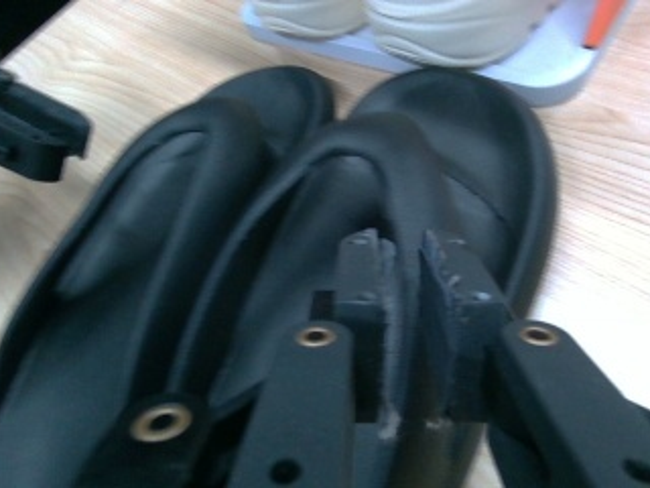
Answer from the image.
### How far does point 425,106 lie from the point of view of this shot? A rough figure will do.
21 cm

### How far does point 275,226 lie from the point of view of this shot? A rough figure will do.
17 cm

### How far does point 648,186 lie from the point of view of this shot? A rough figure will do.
17 cm

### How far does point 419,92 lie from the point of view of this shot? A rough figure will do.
21 cm

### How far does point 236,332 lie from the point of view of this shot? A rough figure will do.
17 cm

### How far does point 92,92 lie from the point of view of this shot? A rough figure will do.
37 cm

